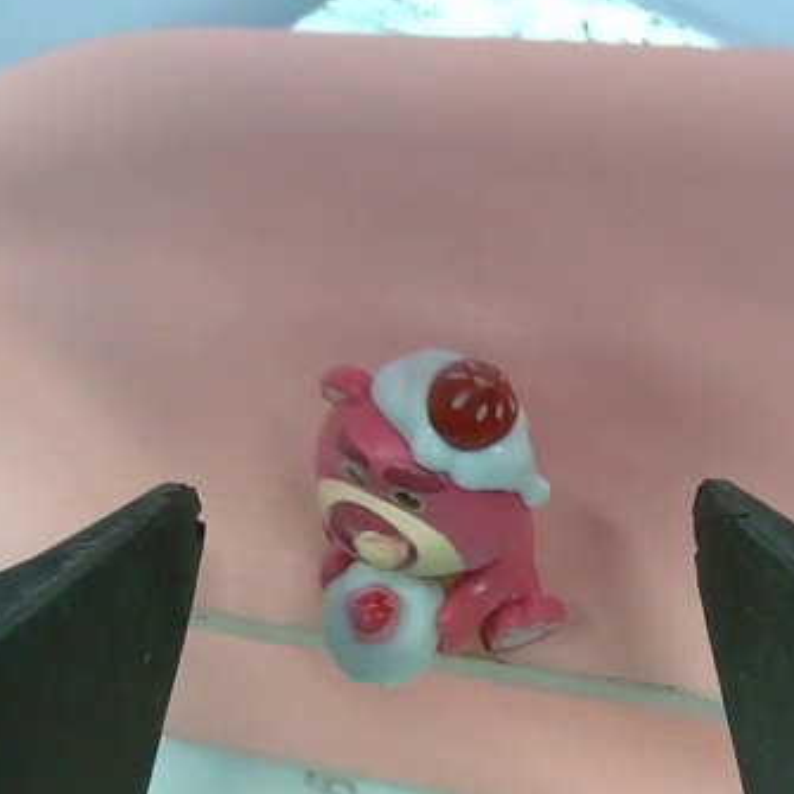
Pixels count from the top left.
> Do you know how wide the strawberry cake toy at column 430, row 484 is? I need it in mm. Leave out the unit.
35
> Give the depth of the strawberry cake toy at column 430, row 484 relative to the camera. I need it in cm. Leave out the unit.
13.7
